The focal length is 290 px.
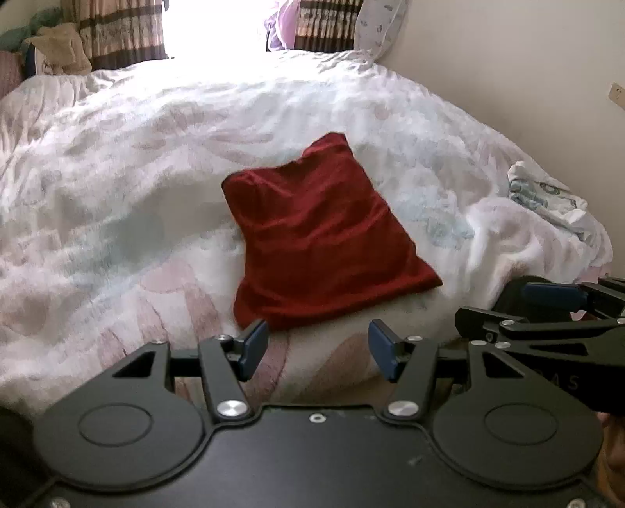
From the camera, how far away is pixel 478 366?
0.07 metres

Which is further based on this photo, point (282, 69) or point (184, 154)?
point (282, 69)

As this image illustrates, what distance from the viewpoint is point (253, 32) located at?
202.5cm

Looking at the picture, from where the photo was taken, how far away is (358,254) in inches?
12.39

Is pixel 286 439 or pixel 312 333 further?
pixel 312 333

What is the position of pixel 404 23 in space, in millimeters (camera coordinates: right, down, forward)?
(603, -1654, 1508)

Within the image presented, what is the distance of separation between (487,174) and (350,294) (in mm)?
504

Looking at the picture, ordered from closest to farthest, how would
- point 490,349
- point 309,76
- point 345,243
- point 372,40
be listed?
point 490,349 → point 345,243 → point 309,76 → point 372,40

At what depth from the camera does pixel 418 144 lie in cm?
59.0

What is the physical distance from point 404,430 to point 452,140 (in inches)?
29.56

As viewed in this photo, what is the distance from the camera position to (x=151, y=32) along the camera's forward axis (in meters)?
1.19

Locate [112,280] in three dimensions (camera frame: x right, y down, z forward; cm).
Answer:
(-25.4, 3.0, 29.0)

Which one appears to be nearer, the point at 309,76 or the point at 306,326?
the point at 306,326

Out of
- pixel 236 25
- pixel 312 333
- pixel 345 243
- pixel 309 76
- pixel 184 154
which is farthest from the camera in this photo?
pixel 236 25

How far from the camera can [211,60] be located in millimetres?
1076

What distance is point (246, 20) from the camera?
1.92 metres

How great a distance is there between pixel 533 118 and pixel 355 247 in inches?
52.76

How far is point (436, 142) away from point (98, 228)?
703 millimetres

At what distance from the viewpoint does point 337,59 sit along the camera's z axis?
129.5 centimetres

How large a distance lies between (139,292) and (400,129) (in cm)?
64.1

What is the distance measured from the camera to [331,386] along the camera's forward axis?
0.25 meters

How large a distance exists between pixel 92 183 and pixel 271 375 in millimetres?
468

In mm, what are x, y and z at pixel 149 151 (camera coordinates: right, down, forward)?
(-336, -207, 479)
